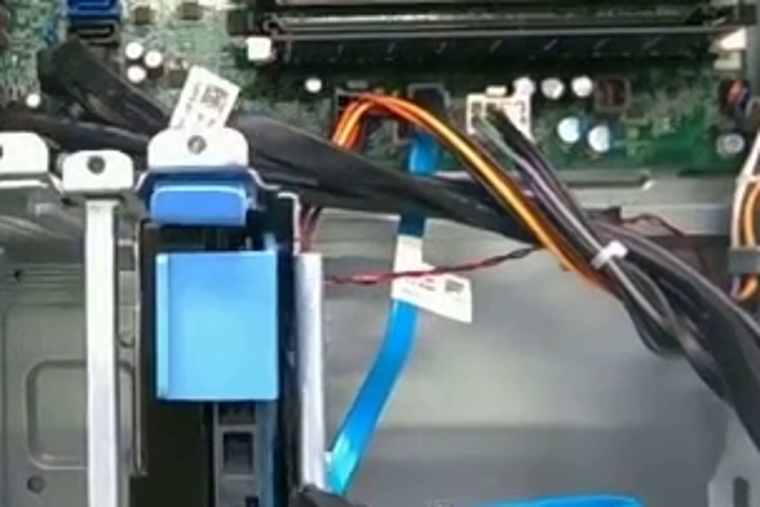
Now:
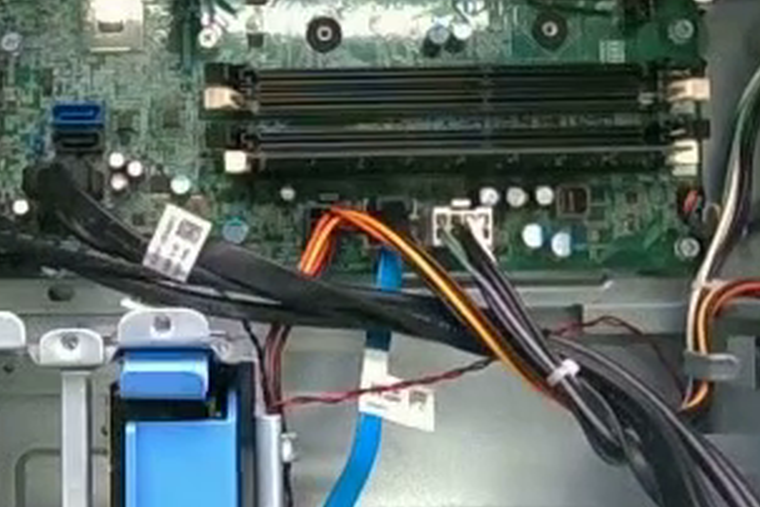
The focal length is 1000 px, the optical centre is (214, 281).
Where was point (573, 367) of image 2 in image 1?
[620, 249]
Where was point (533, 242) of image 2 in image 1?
[569, 137]
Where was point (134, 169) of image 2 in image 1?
[152, 60]
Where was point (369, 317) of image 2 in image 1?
[405, 196]
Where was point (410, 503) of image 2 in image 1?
[438, 415]
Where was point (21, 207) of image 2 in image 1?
[34, 100]
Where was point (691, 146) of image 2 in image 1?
[737, 31]
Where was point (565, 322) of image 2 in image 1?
[605, 219]
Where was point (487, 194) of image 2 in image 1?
[523, 84]
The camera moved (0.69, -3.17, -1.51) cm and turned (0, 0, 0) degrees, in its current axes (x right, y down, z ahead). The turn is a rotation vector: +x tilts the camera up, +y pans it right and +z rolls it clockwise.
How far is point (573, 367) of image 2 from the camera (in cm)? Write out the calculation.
Same point in image 1: (620, 249)
Lens distortion: small
With the camera's turn undone = (620, 249) rotated by (0, 0, 0) degrees = (620, 249)
Shift in y = 249 - 367 = -118 px
Pixels from centre = 249 - 281 = -32 px
Depth = (focal length * move down - pixels from centre * move ahead) / shift = (1000 * (-3.17) - (-32) * (-1.51)) / (-118) = (-3170 - 48.32) / (-118) = -3218.32 / (-118) = 27.3 cm
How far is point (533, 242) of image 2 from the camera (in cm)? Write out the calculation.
Same point in image 1: (569, 137)
Lens distortion: small
With the camera's turn undone = (569, 137) rotated by (0, 0, 0) degrees = (569, 137)
Shift in y = 137 - 242 = -105 px
Pixels from centre = 137 - 281 = -144 px
Depth = (focal length * move down - pixels from centre * move ahead) / shift = (1000 * (-3.17) - (-144) * (-1.51)) / (-105) = (-3170 - 217.44) / (-105) = -3387.44 / (-105) = 32.3 cm
